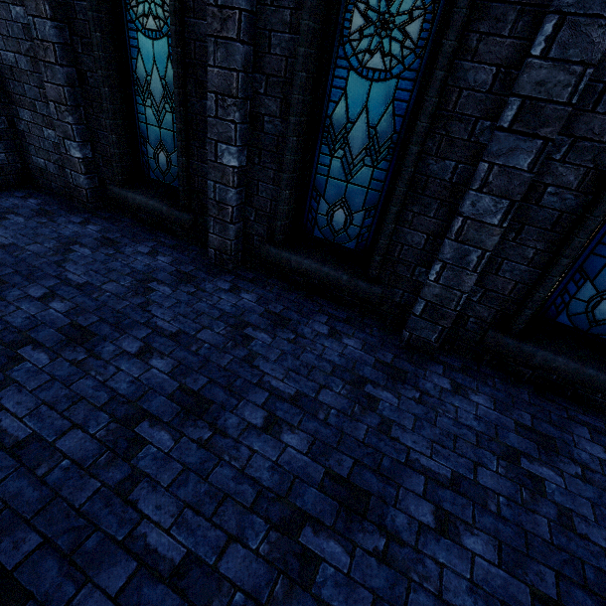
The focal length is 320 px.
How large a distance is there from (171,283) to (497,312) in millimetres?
3993

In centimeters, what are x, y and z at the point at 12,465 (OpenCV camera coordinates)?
(-202, 113, 219)

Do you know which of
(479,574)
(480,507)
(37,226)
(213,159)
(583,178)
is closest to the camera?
(479,574)

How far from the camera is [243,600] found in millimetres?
1837

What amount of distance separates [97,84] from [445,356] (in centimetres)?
609

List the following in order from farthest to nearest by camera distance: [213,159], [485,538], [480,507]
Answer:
1. [213,159]
2. [480,507]
3. [485,538]

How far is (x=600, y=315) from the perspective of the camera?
3347 millimetres

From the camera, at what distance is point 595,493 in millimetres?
2767

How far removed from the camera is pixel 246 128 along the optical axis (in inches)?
149

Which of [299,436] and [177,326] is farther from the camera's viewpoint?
[177,326]

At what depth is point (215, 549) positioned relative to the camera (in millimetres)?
2004

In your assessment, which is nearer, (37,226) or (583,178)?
(583,178)

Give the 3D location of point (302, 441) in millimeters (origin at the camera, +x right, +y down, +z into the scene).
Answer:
(-4, 1178, 2701)

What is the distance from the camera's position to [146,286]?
13.4 feet

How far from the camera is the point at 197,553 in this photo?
197cm

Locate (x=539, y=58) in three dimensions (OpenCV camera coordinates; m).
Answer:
(1.74, -1.79, 2.34)

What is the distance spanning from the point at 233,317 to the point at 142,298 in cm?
114

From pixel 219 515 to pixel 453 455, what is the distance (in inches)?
79.8

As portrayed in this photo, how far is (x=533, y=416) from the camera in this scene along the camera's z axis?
3.37m

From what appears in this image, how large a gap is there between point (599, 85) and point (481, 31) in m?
1.00

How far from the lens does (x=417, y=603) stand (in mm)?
1958

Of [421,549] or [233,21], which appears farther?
[233,21]

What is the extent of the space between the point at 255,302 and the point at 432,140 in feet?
8.81
